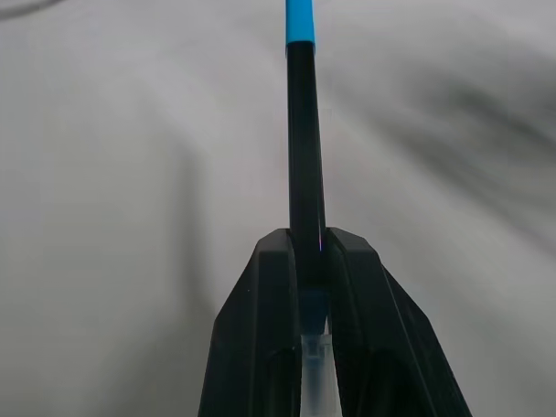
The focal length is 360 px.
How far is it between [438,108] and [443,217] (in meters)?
0.089

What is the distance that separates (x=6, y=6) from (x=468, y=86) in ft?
1.266

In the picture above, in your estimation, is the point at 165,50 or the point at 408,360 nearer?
the point at 408,360

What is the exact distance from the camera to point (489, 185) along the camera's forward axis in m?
0.195

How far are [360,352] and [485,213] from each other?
0.509ft

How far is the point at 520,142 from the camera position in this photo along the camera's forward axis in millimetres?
217

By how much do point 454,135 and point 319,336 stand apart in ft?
0.588

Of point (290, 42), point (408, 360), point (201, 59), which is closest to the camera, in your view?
point (408, 360)

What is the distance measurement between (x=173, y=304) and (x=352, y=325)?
0.355 feet

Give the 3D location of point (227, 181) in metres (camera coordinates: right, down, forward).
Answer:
(-0.027, -0.015, 0.195)

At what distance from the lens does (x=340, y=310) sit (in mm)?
70

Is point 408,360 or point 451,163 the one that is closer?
point 408,360

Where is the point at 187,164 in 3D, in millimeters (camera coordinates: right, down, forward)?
(-51, -25, 203)

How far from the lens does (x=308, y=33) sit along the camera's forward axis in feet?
0.392

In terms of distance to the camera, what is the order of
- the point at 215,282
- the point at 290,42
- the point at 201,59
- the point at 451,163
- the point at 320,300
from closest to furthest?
the point at 320,300 → the point at 290,42 → the point at 215,282 → the point at 451,163 → the point at 201,59

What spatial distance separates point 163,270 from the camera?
0.534ft

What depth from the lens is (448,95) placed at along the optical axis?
0.242 m

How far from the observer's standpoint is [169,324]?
146 mm

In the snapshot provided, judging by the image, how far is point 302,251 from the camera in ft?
0.293

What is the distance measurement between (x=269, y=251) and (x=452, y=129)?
0.189 m

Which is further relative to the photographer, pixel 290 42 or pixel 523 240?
pixel 523 240

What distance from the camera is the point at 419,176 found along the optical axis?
19.8cm

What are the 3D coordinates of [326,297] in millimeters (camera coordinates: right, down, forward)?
(11, 21, 85)
